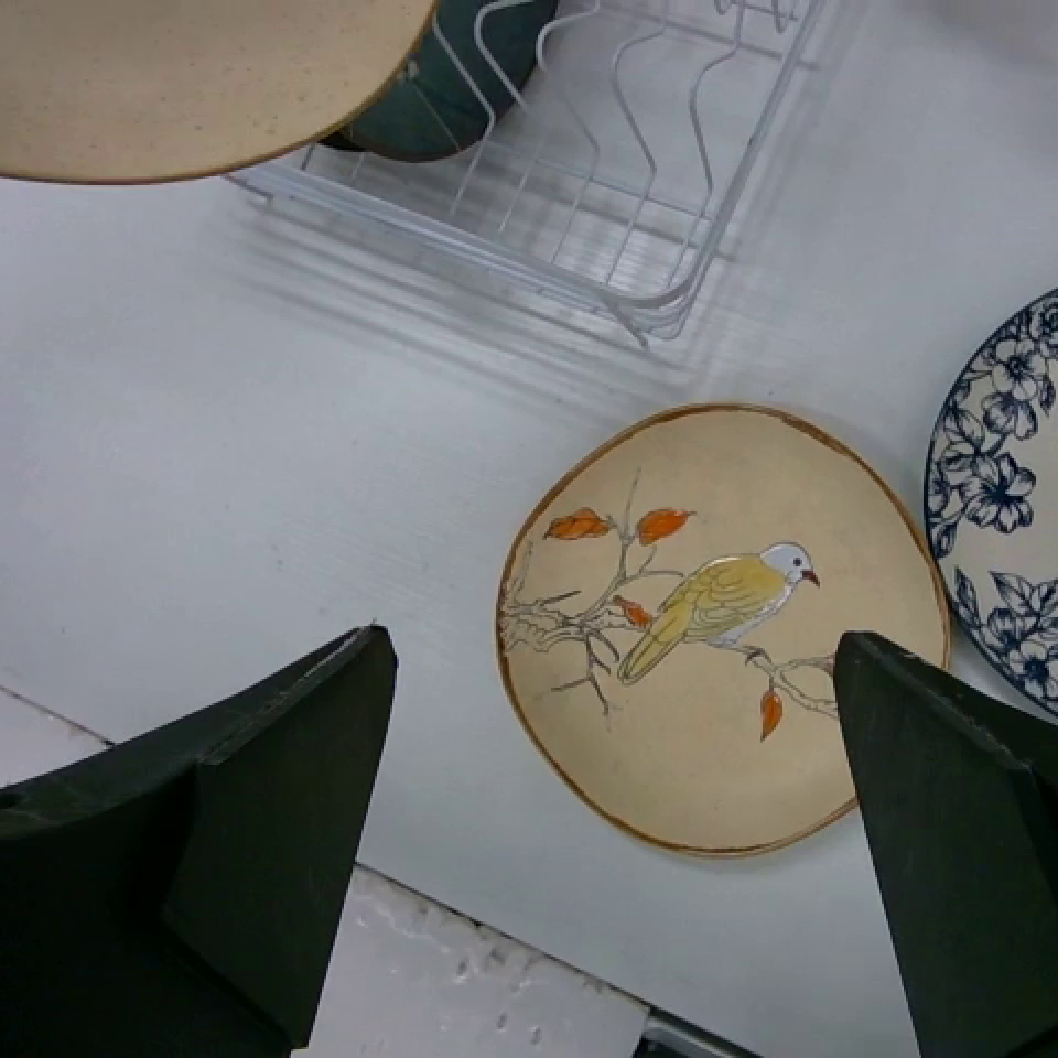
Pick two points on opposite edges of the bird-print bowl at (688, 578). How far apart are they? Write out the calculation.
True size ≈ 19.7 cm
Edge pixels: (597, 809), (832, 439)
Size in the image = √((832 - 597)² + (809 - 439)²) = 438 px
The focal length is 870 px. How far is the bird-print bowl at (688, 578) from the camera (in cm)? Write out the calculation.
Distance from the camera = focal length × true size / size in the image = 870 × 19.7 / 438 = 39.1 cm
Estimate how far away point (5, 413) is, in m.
0.490
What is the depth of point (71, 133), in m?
0.205
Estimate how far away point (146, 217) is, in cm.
49.2
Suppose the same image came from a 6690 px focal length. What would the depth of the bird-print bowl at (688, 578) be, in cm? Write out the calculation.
Distance from the camera = focal length × true size / size in the image = 6690 × 19.7 / 438 = 300.9 cm
